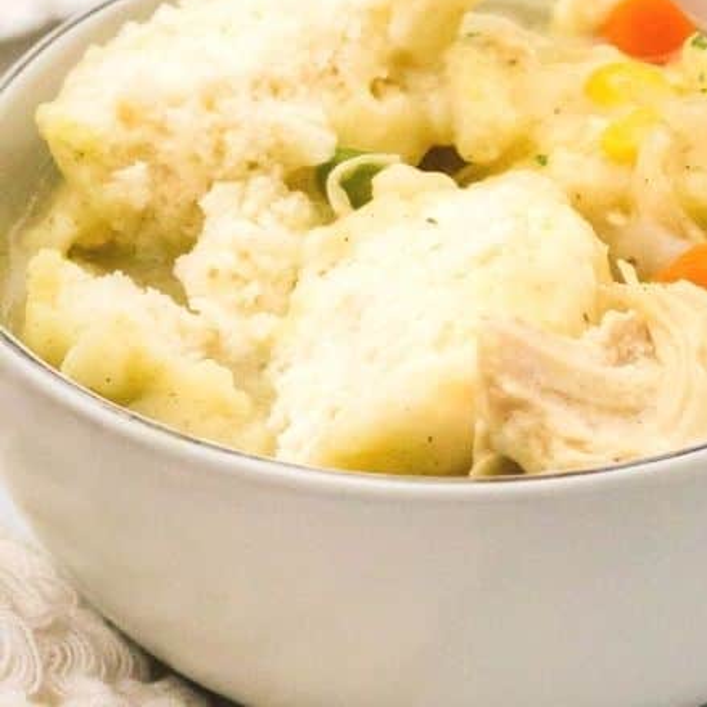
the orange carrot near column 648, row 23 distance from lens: 50.0 centimetres
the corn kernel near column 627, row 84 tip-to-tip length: 1.2 centimetres
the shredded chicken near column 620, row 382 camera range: 41.7 centimetres
